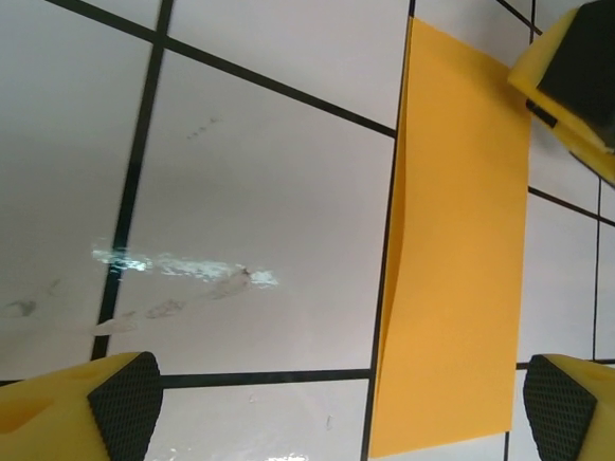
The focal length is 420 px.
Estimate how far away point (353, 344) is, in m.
0.163
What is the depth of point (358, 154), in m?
0.168
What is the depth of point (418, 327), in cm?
18.4
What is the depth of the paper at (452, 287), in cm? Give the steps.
True span: about 19.4 cm
Edge pixels: (439, 444), (474, 50)
Span in the image = sqrt((474 - 439)^2 + (444 - 50)^2) = 396 px
Depth = focal length * true span / span in the image = 420 * 19.4 / 396 = 20.6 cm
